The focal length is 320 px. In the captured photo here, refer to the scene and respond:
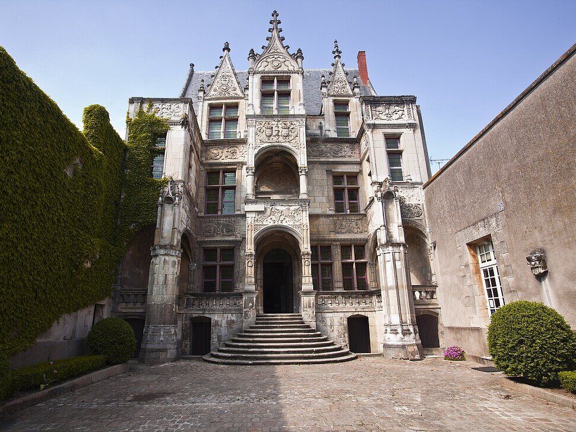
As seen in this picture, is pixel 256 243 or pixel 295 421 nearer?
pixel 295 421

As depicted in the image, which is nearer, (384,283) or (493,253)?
(493,253)

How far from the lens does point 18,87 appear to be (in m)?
8.11

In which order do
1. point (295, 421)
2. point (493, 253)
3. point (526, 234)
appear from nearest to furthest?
point (295, 421)
point (526, 234)
point (493, 253)

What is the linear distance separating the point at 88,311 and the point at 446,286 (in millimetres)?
13380

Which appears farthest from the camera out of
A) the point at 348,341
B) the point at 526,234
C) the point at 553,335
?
the point at 348,341

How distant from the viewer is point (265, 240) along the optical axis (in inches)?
627

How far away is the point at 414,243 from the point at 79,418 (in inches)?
574

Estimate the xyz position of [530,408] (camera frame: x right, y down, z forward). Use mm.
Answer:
(4060, 3233, 5554)

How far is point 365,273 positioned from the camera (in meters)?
15.8

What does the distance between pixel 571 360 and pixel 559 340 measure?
0.43 m

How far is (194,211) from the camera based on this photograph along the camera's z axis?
15547mm

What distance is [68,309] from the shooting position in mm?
9893

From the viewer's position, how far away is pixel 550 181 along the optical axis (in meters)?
7.71

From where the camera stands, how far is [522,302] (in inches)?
283

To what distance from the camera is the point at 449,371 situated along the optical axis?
919 centimetres

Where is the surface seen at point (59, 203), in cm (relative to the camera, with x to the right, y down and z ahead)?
(-676, -37, 938)

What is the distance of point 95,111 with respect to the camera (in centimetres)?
1250

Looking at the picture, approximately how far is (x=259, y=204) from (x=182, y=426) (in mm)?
10437

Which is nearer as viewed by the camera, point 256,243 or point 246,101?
point 256,243

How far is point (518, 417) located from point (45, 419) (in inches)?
295

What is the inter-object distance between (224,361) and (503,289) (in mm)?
8721

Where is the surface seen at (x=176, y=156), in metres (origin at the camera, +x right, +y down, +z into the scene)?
(-4.93, -2.64, 14.18)
